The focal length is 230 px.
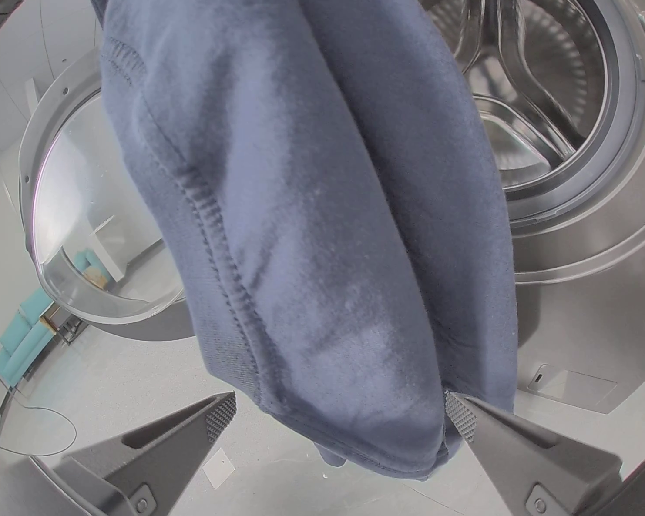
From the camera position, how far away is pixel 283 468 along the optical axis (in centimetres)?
30.8

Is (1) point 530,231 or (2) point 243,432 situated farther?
(2) point 243,432

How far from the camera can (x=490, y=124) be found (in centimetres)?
34.3

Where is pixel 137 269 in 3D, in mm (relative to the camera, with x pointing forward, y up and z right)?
(278, -11, -269)

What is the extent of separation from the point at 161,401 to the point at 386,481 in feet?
2.237

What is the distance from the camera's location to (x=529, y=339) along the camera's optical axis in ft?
0.694

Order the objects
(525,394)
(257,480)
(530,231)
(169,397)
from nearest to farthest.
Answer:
(530,231)
(525,394)
(257,480)
(169,397)

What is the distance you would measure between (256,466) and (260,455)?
2.4cm

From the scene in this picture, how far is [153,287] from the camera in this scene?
29.6cm

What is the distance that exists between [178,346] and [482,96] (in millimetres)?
1152

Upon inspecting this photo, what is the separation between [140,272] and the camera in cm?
28.1

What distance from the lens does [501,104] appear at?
0.306 m

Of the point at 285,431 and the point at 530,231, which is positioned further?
the point at 285,431

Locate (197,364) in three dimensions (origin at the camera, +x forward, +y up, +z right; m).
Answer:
(0.633, -0.335, -0.411)

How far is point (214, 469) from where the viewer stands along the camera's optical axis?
329 mm

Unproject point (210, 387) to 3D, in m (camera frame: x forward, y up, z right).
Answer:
(0.538, -0.353, -0.321)

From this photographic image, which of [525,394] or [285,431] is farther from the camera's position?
[285,431]

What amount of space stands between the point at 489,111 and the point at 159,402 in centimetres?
112.9

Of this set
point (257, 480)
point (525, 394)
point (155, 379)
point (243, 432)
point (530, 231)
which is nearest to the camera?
point (530, 231)

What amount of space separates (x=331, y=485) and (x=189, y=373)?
0.564 m

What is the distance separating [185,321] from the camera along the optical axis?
11.66 inches

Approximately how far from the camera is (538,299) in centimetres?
18.4

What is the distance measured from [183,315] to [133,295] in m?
0.091
